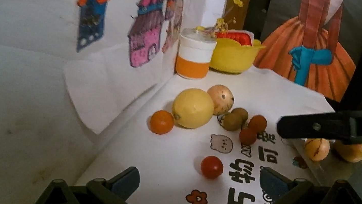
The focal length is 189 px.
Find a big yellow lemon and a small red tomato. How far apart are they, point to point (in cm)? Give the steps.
Big yellow lemon: pixel (193, 108), depth ≈ 25.0 cm
Small red tomato: pixel (211, 166), depth ≈ 19.9 cm
Gap across the image ≈ 7.0 cm
Depth gap = 25.0 − 19.9 = 5.1 cm
Straight-line distance = √(gap across the image² + depth gap²) = √(7.0² + 5.1²) = 8.7 cm
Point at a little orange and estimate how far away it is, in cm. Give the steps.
Pixel: (162, 121)
Opposite edges: (151, 131), (171, 113)
Span in the image = √((171 − 151)² + (131 − 113)²) = 27 px
True span ≈ 3.5 cm
Distance = focal length × true span / span in the image = 189 × 3.5 / 27 = 24.5 cm
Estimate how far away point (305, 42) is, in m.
0.77
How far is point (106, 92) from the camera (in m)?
0.17
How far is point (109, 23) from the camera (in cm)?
14.9
